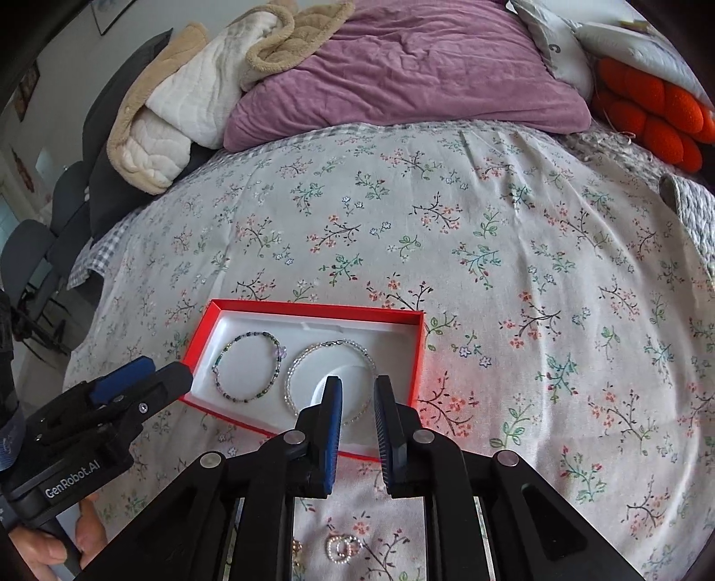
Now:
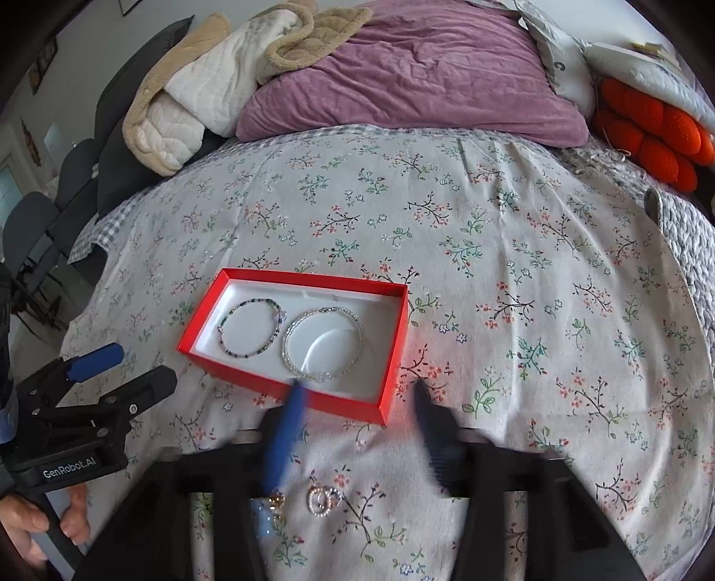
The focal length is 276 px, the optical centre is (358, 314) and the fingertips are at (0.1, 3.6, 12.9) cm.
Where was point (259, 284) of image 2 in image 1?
[253, 315]
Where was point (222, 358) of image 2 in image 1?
[220, 402]
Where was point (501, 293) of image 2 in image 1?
[525, 305]
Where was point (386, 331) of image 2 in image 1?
[402, 366]
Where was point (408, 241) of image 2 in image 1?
[417, 250]
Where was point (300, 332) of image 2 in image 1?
[302, 371]
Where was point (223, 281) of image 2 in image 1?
[215, 313]
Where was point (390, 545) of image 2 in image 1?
out of view
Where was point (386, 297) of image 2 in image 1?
[398, 326]
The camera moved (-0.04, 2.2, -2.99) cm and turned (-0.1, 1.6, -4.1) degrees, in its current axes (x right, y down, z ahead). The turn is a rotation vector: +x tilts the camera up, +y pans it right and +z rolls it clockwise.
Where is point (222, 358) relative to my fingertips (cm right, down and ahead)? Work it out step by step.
In image 1: (220, 402)
Lens distortion: too large to triangulate
Estimated depth ≈ 21.1 cm
Right of the camera ≈ -11.5 cm
Down from the camera ≈ 3.7 cm
From the fingertips = (right, down, depth) - fingertips = (-11.5, 3.7, 21.1) - (0.1, 3.6, 12.9) = (-11.6, 0.1, 8.2) cm
Between the fingers? no
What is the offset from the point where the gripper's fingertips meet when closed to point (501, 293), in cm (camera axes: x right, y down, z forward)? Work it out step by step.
In image 1: (525, 305)
Lens distortion: too large to triangulate
Estimated depth ≈ 23.6 cm
Right of the camera ≈ 13.6 cm
Down from the camera ≈ -2.0 cm
From the fingertips = (right, down, depth) - fingertips = (13.6, -2.0, 23.6) - (0.1, 3.6, 12.9) = (13.5, -5.6, 10.7) cm
Between the fingers? no
